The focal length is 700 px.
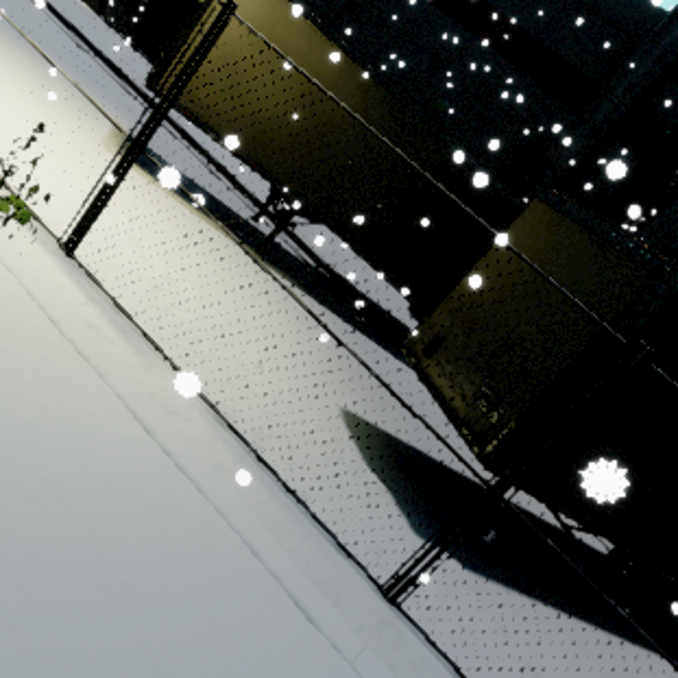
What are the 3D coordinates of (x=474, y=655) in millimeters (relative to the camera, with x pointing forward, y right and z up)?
(6551, 1262, -3013)

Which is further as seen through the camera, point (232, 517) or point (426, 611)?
point (426, 611)

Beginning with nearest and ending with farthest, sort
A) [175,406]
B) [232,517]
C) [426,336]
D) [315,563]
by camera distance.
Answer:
1. [232,517]
2. [315,563]
3. [175,406]
4. [426,336]

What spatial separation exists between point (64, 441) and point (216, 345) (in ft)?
12.7

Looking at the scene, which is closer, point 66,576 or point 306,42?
point 66,576

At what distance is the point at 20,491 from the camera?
155 inches

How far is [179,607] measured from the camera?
4081 millimetres

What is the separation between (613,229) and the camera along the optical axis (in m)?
7.99

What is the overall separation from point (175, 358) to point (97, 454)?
103 inches

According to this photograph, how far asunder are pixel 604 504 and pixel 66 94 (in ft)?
40.9

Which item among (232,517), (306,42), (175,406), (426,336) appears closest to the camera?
(232,517)

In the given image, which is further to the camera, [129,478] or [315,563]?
[315,563]

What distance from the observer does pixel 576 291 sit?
791 centimetres

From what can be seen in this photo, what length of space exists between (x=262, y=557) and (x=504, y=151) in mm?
20039

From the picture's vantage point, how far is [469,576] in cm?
814

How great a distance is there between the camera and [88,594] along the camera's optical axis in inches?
144

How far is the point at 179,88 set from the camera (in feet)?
23.0

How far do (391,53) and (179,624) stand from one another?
76.2ft

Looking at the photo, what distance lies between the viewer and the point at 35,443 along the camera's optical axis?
4362 millimetres

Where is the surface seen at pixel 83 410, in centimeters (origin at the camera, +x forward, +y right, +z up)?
(503, -189, -54)

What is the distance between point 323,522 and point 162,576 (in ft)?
8.54

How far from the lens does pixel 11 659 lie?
3.05 meters

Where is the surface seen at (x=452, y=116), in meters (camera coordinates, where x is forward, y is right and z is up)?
(23.34, 3.60, 7.19)
